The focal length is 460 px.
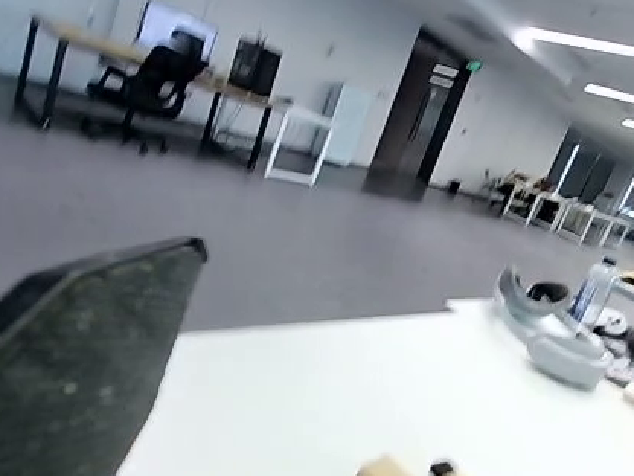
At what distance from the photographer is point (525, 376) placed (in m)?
0.790

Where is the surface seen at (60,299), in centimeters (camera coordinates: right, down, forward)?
(-2.8, 0.7, 5.8)

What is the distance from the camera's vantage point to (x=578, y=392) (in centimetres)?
79.3

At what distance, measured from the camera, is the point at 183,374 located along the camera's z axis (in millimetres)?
536

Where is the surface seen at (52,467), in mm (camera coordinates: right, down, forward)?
(-28, 25, 56)

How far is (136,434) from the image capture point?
8.3 centimetres

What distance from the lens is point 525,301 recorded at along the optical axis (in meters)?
0.960

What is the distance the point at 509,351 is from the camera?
0.870m

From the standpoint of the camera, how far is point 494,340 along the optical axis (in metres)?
0.893

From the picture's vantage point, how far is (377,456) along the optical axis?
1.602ft

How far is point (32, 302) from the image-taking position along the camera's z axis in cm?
5.6
